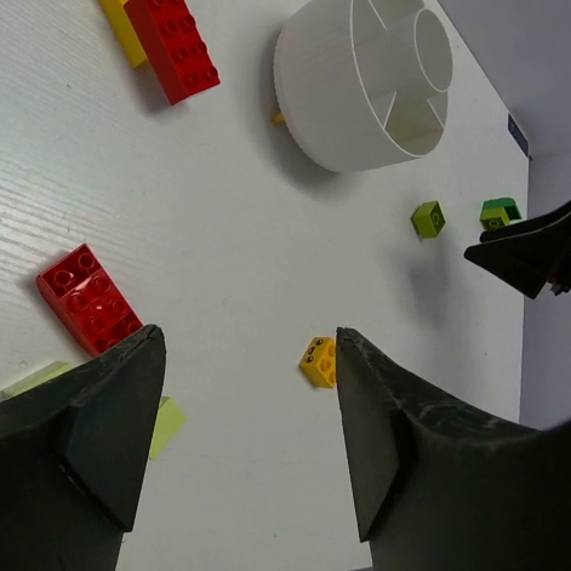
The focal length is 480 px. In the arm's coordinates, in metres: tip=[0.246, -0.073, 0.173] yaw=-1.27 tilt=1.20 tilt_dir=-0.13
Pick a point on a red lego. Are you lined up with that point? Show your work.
Red lego: pixel (83, 295)
Where the gripper would land if it went straight down: (44, 340)
Error right in the picture ≈ 0.011 m
Error up in the picture ≈ 0.025 m
Picture right, in the arm's axes = (cos(yaw), sin(yaw)) = (cos(-1.27), sin(-1.27)) = (0.296, -0.955)
Picture up, in the arm's axes = (-sin(yaw), cos(yaw)) = (0.955, 0.296)
Move = error right × picture right + error up × picture up = 0.011 × (0.296, -0.955) + 0.025 × (0.955, 0.296) = (0.027, -0.003) m
New position = tip + move = (0.246, -0.073) + (0.027, -0.003) = (0.273, -0.076) m
Length of the move = √(0.027² + (-0.003)²) = 0.027 m
Lined up (within 0.02 m)? 0.027 ≥ 0.02, so no
